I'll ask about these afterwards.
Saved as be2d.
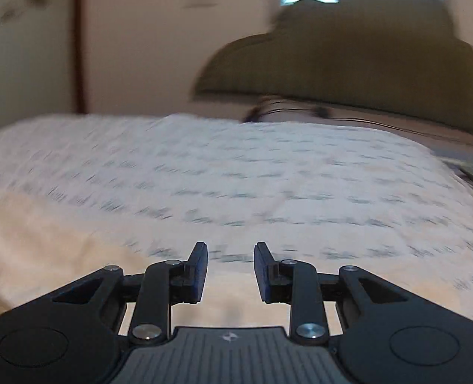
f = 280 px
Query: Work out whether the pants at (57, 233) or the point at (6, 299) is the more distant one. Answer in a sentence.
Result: Checking the pants at (57, 233) against the point at (6, 299), the farther from the camera turns out to be the pants at (57, 233).
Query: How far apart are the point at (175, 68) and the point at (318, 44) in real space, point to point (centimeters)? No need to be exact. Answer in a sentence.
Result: The 3D distance between the point at (175, 68) and the point at (318, 44) comes to 77 cm.
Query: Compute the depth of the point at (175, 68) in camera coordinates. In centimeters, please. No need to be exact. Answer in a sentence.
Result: Measured from the camera, the point at (175, 68) is 141 cm away.
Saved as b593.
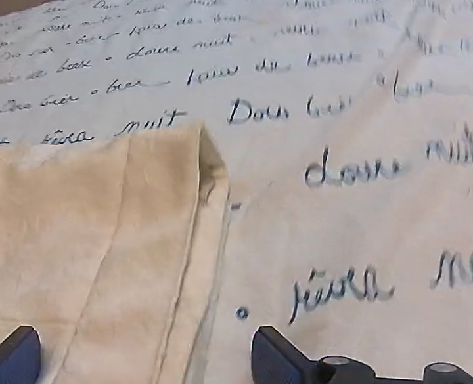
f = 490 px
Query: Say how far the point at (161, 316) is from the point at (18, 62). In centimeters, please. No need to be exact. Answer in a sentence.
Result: The straight-line distance between the point at (161, 316) and the point at (18, 62) is 40 cm.
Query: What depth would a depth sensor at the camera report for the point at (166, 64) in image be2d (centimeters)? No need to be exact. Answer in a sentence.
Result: Along the camera's viewing axis, the point at (166, 64) in image be2d is 140 cm out.
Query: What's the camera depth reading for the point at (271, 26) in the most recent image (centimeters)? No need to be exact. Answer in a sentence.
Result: In camera coordinates, the point at (271, 26) in the most recent image has a depth of 39 cm.
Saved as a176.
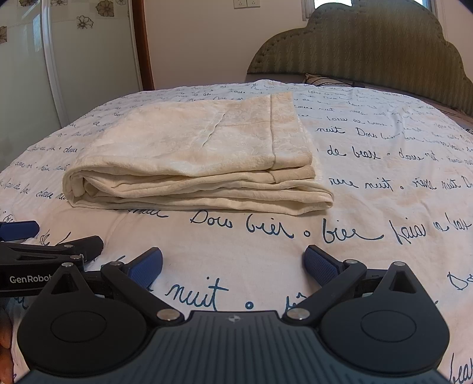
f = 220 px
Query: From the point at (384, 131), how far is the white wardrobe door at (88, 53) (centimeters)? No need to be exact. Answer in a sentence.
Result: Going straight from the point at (384, 131) to the white wardrobe door at (88, 53) covers 136 cm.
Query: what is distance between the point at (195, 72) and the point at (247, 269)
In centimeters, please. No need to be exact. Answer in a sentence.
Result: The real-world distance between the point at (195, 72) and the point at (247, 269) is approximately 157 cm.
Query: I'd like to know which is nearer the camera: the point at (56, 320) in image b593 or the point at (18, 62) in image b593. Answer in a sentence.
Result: Of the point at (56, 320) in image b593 and the point at (18, 62) in image b593, nearest the camera position is the point at (56, 320) in image b593.
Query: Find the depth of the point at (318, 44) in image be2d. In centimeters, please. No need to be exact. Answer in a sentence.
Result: Looking through the camera, the point at (318, 44) in image be2d is about 123 cm away.
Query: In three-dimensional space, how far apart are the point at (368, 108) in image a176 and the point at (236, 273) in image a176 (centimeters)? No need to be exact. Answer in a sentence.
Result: The point at (236, 273) in image a176 lies at a distance from the point at (368, 108) in image a176 of about 49 cm.
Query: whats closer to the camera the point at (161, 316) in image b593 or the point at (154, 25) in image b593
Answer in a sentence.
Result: Of the point at (161, 316) in image b593 and the point at (154, 25) in image b593, the lower depth value goes to the point at (161, 316) in image b593.
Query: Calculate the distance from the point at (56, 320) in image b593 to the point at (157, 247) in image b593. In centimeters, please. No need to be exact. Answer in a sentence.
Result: Taking depth into account, the point at (56, 320) in image b593 and the point at (157, 247) in image b593 are 4 cm apart.
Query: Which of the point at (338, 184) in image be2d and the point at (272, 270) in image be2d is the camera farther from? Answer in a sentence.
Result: Between the point at (338, 184) in image be2d and the point at (272, 270) in image be2d, the more distant from the lens is the point at (338, 184) in image be2d.
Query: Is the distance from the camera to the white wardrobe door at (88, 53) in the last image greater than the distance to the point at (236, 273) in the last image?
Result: Yes
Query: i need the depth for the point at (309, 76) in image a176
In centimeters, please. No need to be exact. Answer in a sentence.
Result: In camera coordinates, the point at (309, 76) in image a176 has a depth of 117 cm.
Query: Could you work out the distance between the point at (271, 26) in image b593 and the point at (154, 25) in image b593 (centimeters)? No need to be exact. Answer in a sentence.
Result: The segment joining the point at (271, 26) in image b593 and the point at (154, 25) in image b593 has a length of 13 cm.
